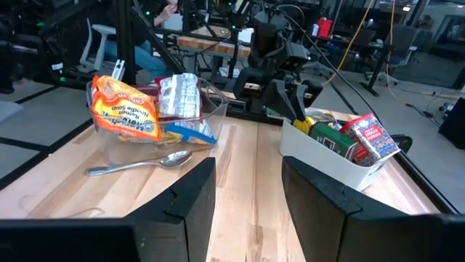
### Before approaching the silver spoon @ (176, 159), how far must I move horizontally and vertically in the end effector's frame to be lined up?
In the gripper's own frame, pointing the fingers straight at the silver spoon @ (176, 159) calls for a shift of 11.7cm left and 15.6cm down.

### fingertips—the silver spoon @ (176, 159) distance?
From the end effector fingertips to the silver spoon @ (176, 159) it is 36.8cm.

